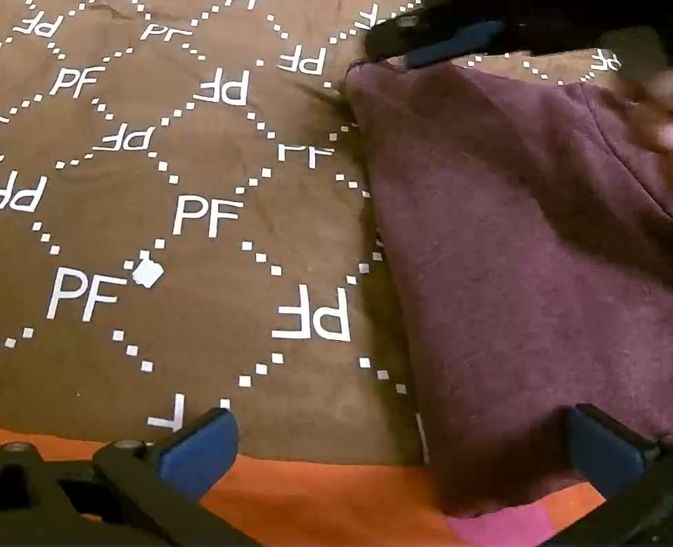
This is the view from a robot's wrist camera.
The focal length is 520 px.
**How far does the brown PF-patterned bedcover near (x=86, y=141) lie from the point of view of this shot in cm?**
25.9 cm.

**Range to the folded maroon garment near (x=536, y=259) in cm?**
The folded maroon garment near (x=536, y=259) sits about 20.6 cm away.

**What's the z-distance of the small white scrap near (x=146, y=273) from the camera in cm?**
That's 21.5 cm.

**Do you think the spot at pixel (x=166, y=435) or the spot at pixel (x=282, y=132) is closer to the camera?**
Should be the spot at pixel (x=166, y=435).

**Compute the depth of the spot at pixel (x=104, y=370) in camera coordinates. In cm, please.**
About 18.1 cm from the camera.

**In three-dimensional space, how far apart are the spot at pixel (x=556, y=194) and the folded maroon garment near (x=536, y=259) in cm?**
Looks like 5.3 cm.

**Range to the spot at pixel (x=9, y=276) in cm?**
Around 19.3 cm.

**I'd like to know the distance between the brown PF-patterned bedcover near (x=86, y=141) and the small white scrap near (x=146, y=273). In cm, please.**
They're about 10.3 cm apart.

